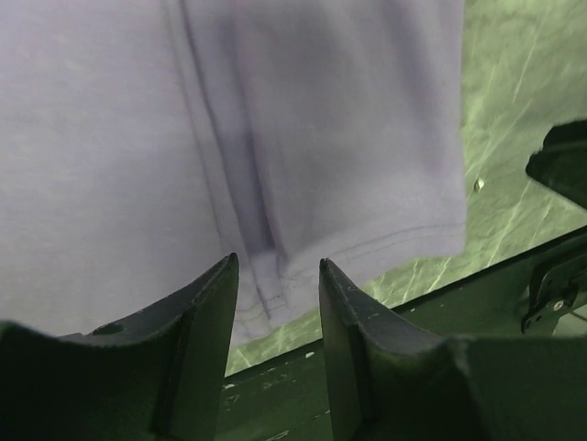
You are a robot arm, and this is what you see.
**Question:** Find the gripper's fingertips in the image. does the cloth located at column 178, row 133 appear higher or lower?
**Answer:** higher

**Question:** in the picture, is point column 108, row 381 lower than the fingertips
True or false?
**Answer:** true

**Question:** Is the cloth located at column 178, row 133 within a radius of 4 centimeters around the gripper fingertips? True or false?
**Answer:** false

